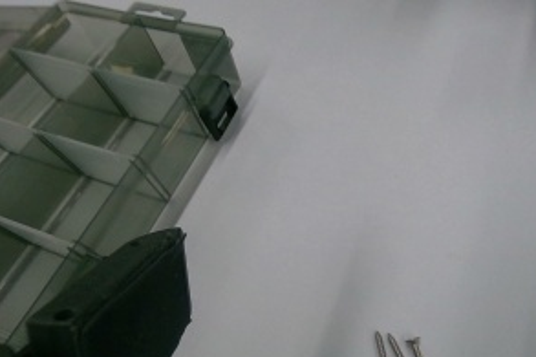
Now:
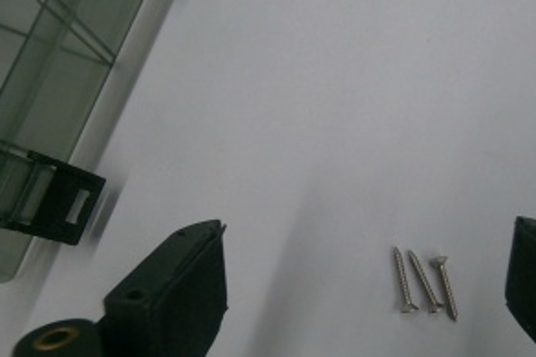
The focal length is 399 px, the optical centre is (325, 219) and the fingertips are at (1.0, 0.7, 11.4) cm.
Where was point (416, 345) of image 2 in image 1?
out of view
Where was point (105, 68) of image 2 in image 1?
[162, 204]
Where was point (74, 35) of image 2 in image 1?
[147, 182]
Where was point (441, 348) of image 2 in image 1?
out of view
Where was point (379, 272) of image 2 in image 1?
[362, 351]
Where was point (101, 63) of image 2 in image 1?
[160, 200]
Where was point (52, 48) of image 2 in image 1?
[129, 193]
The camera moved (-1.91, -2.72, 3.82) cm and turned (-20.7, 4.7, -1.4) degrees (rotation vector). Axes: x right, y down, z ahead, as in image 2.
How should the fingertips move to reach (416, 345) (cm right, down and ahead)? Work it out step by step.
In image 1: out of view, so can't triangulate
Depth ≈ 14.7 cm
Right of the camera = (x - centre x) * depth / focal length = (416 - 325) * 14.7 / 399 = 3.4 cm
Down from the camera = (y - centre y) * depth / focal length = (345 - 219) * 14.7 / 399 = 4.6 cm
Offset = (right, down, depth) - fingertips = (3.4, 4.6, 14.7) - (1.0, 0.7, 11.4) = (2.4, 3.9, 3.3) cm
Between the fingers? no
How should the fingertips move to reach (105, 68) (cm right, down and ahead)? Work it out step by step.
In image 1: (162, 204)
Lens distortion: small
With the camera's turn undone = (162, 204) rotated by (20.7, -4.7, 1.4) degrees = (108, 42)
Disparity in y = 42 - 68 = -26 px
Pixels from centre = 42 - 219 = -177 px
Depth = (focal length * move down - pixels from centre * move ahead) / disparity = (399 * (-2.72) - (-177) * 3.82) / (-26) = (-1085.28 - (-676.14)) / (-26) = -409.14 / (-26) = 15.7 cm
Right of the camera ≈ -8.8 cm
Down from the camera ≈ -6.0 cm
Offset = (right, down, depth) - fingertips = (-8.8, -6.0, 15.7) - (1.0, 0.7, 11.4) = (-9.8, -6.7, 4.3) cm
Between the fingers? no
